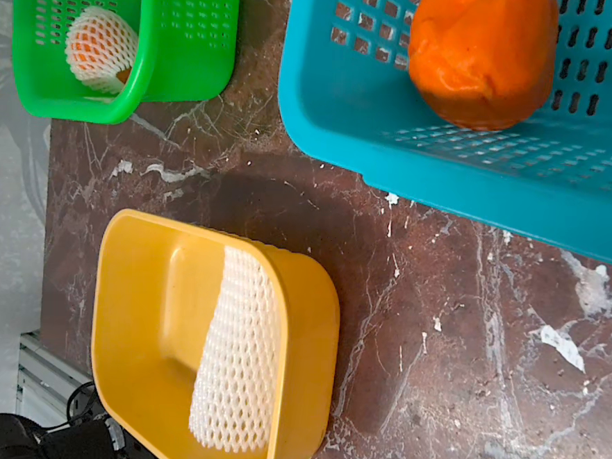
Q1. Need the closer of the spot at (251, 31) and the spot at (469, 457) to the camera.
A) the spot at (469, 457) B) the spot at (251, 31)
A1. A) the spot at (469, 457)

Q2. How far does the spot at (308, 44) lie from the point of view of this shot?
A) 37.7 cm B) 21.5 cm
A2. B) 21.5 cm

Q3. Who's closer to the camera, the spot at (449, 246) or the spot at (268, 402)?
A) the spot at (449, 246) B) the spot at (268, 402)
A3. A) the spot at (449, 246)

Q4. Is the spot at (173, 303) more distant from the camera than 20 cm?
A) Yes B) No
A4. A) Yes

